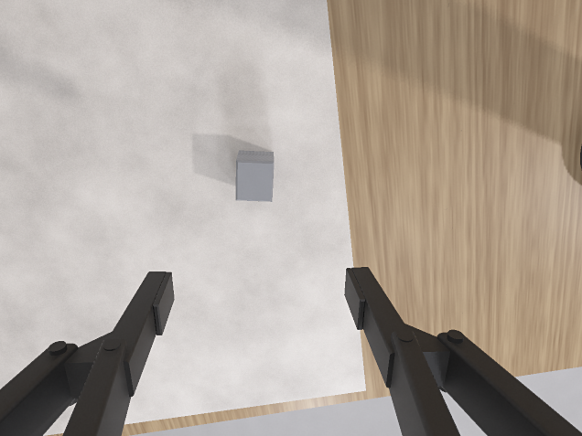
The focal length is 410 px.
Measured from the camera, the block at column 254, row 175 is 27.0 cm away.
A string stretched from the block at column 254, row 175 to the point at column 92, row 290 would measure 17.4 cm.
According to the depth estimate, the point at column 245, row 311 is 34.5 cm from the camera.
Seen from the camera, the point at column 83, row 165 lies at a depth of 29.2 cm.
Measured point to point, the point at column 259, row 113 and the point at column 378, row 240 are 13.6 cm apart.
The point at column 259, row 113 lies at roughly 28.5 cm from the camera.
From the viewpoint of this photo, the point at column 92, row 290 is 33.0 cm away.
